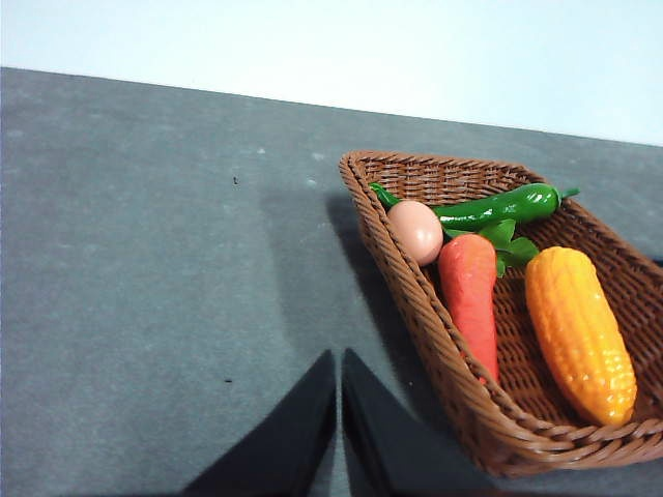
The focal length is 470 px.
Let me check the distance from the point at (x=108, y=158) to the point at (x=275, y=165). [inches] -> 6.4
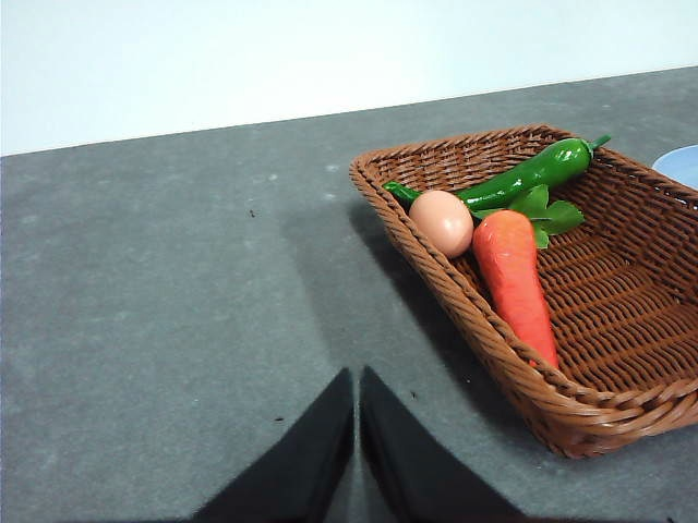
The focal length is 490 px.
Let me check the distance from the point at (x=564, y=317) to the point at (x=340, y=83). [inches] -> 20.6
